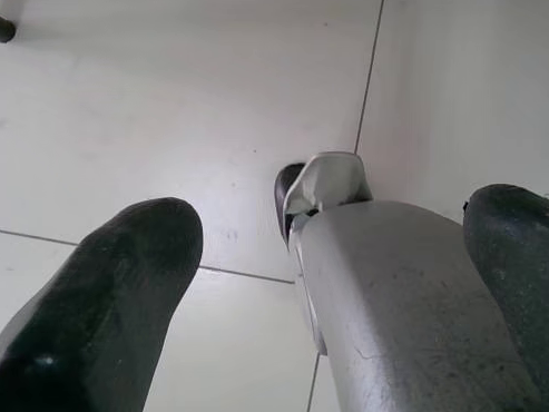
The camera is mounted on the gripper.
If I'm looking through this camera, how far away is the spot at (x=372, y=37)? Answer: 24 inches
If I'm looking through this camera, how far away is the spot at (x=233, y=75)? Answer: 24 inches
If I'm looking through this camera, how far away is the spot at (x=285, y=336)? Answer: 25 inches
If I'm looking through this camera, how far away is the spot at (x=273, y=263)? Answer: 24 inches
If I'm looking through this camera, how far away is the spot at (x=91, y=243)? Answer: 3 inches
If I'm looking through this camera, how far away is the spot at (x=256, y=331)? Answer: 25 inches
